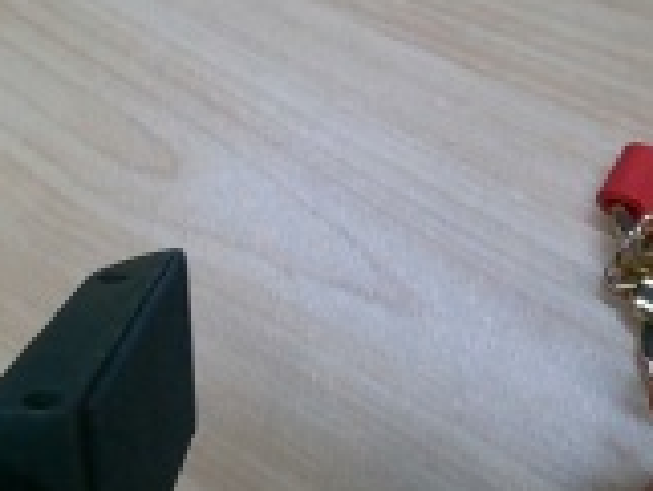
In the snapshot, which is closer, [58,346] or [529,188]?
[58,346]

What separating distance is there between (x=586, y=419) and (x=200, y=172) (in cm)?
7.8

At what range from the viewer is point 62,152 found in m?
0.16

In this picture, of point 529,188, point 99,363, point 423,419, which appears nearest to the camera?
point 99,363

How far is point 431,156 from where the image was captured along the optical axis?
15.8 cm

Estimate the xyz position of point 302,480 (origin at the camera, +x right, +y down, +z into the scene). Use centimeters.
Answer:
(-0.3, 3.5, 12.9)

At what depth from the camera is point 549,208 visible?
15.1 centimetres

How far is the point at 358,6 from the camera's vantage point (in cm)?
17.8

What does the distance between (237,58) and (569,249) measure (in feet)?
0.24

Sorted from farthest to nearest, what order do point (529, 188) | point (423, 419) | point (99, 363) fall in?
point (529, 188) → point (423, 419) → point (99, 363)

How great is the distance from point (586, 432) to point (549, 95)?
65 millimetres

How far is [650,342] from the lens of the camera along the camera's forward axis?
134 mm

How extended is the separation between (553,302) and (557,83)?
4.7 centimetres

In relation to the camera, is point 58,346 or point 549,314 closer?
point 58,346

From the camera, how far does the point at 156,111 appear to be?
0.17 meters

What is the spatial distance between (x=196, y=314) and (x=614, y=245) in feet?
0.23

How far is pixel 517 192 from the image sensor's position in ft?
0.50

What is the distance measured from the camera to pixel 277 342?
5.54 inches

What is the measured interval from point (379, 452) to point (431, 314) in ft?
0.08

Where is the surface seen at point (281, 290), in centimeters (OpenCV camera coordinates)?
(-0.7, 0.7, 14.6)

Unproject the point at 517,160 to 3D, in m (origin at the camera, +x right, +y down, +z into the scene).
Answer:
(0.034, -0.015, 0.156)

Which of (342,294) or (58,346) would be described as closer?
(58,346)

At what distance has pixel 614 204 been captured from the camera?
147 mm
